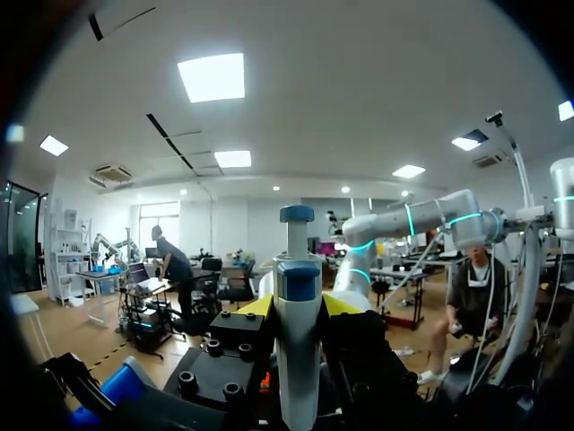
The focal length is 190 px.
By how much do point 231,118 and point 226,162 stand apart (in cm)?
121.6

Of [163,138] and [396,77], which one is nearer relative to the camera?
[396,77]

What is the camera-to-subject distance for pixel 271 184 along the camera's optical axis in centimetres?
428.6

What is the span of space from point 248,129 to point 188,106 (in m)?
0.889

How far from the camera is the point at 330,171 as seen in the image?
3.967 m

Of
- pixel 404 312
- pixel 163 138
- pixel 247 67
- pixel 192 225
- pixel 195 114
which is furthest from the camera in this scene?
pixel 192 225

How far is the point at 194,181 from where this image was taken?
351.3 centimetres

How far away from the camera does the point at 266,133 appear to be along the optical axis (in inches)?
93.27

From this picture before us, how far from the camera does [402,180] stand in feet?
14.614

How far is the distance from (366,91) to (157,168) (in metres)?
3.591

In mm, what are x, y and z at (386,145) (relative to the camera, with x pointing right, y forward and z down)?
(1492, 2719, -1308)

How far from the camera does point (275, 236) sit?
519.7cm

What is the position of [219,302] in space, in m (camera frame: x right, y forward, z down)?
(-0.751, 1.649, 0.756)

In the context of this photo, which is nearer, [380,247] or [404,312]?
[404,312]

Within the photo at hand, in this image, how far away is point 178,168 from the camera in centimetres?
299.4

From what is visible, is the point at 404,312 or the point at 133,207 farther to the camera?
the point at 133,207

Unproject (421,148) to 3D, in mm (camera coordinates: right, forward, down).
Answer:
(2195, 2630, -1338)

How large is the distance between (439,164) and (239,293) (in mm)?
4593

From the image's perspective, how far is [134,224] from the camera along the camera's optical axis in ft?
14.601

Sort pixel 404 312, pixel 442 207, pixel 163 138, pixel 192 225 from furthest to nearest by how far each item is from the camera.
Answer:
pixel 192 225, pixel 404 312, pixel 163 138, pixel 442 207

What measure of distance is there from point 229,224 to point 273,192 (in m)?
1.496

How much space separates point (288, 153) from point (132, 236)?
5.424m

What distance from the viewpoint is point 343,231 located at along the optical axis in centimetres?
64.4
